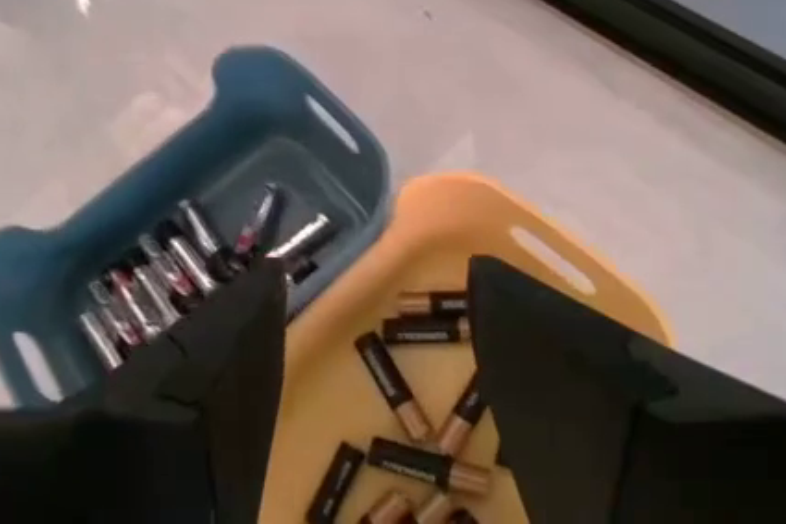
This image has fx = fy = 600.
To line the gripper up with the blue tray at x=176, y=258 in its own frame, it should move 7.7 centimeters left and 6.9 centimeters down.
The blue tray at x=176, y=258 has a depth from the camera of 27.1 centimeters.
